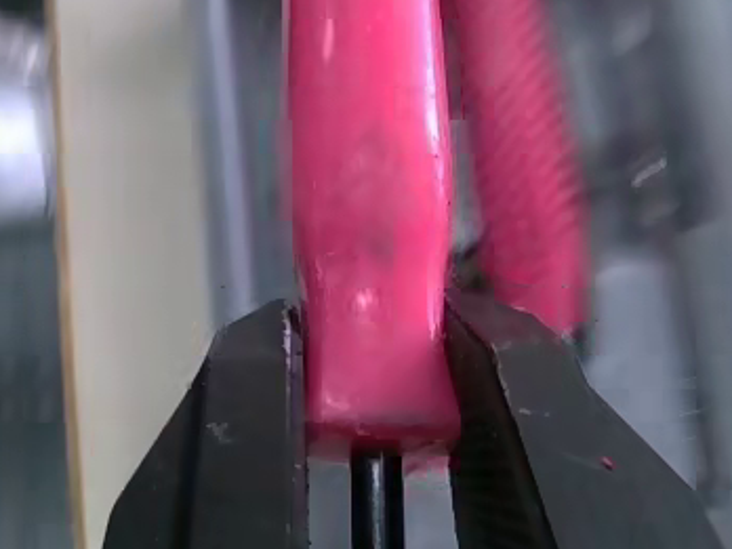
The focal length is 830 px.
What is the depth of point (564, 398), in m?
0.070
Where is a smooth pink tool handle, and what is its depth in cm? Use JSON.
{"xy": [360, 108], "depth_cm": 9.2}
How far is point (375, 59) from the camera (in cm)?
9.3
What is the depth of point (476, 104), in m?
0.188
